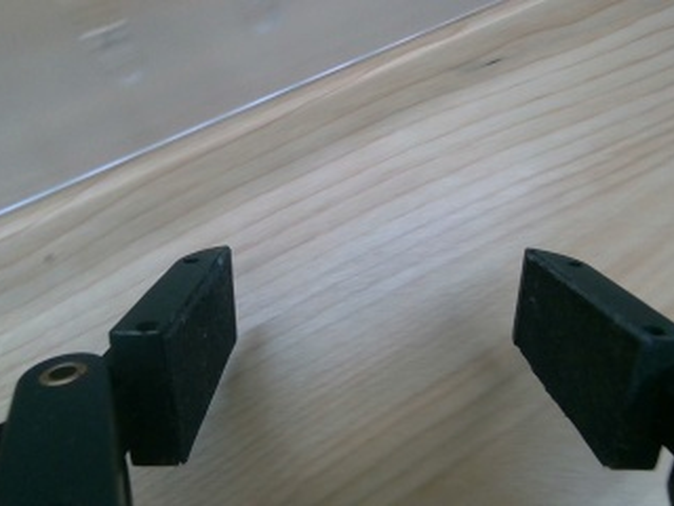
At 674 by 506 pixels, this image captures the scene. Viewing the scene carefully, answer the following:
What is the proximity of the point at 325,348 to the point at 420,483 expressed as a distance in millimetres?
36

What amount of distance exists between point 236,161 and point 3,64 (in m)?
0.060

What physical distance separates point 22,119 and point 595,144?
16.2 cm

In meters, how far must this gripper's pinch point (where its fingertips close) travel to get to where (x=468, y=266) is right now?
0.028

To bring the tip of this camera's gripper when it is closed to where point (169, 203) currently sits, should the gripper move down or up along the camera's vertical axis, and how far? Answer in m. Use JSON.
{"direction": "up", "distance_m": 0.020}

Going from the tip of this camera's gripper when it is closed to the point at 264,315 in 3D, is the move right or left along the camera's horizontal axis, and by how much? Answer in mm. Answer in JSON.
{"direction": "left", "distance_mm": 27}

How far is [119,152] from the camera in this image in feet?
0.439

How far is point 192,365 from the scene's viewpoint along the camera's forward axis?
0.233 ft

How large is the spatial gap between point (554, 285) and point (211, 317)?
0.061 metres

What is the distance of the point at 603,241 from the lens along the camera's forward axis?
0.126 metres

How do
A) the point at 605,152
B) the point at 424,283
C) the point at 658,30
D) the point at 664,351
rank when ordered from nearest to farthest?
the point at 664,351 < the point at 424,283 < the point at 605,152 < the point at 658,30

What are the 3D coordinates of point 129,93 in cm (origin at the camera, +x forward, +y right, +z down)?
(12.0, -5.5, -4.2)

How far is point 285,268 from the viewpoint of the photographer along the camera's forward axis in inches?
4.76

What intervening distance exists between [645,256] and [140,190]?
14.4cm

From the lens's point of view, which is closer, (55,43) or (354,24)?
(55,43)

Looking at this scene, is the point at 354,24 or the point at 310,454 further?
the point at 354,24

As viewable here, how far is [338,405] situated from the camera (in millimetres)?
104

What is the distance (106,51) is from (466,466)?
127mm

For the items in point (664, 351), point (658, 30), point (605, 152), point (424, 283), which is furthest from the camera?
point (658, 30)

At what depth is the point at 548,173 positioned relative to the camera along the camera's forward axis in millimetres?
137

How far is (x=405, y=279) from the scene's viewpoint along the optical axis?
120mm

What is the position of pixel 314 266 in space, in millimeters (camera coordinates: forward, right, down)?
(121, -6, 4)

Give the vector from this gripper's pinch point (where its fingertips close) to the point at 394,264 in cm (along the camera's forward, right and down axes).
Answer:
(1.0, 0.7, -0.3)

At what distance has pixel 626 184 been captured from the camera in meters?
0.136

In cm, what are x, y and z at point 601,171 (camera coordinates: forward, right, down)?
(13.8, 8.0, -2.5)

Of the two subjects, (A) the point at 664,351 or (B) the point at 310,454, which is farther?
(B) the point at 310,454

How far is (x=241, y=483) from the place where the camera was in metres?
0.096
